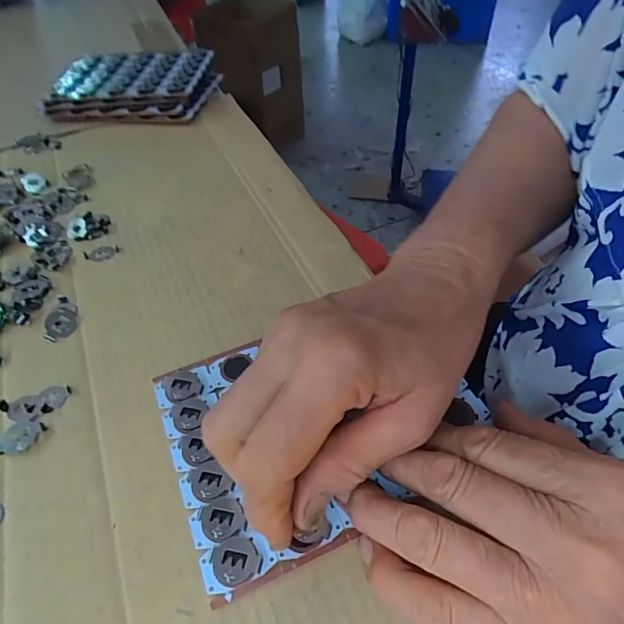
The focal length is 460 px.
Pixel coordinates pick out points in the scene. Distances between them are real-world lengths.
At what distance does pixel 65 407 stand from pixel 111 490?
0.058 metres

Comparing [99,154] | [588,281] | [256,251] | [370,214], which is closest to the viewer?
[588,281]

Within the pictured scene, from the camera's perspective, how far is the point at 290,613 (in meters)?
0.178

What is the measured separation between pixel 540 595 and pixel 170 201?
33.4cm

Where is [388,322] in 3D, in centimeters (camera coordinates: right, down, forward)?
(2.9, 0.4, 17.1)

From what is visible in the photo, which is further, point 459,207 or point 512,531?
point 459,207

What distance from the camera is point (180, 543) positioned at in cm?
19.7

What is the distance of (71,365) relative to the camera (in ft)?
0.854

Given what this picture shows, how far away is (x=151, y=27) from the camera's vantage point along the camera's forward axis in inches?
25.42

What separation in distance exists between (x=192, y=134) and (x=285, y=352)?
0.328 meters

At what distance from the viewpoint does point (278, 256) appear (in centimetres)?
31.9

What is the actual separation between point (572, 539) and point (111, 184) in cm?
38.6

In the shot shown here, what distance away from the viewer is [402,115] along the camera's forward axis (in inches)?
56.01

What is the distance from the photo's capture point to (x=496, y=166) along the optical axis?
278 mm

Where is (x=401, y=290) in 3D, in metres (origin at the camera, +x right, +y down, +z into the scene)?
(0.037, -0.009, 0.189)

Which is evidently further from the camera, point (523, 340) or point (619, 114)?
point (523, 340)

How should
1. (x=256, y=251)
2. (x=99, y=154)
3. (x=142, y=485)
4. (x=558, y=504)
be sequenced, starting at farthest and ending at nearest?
(x=99, y=154) > (x=256, y=251) > (x=142, y=485) > (x=558, y=504)

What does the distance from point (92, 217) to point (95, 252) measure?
3.9 centimetres

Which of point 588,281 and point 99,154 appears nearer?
point 588,281

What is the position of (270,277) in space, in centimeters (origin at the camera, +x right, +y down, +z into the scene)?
(-2.7, -2.3, 30.4)

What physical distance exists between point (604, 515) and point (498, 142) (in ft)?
0.781

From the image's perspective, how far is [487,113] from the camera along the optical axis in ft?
8.259

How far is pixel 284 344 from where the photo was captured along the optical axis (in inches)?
6.88
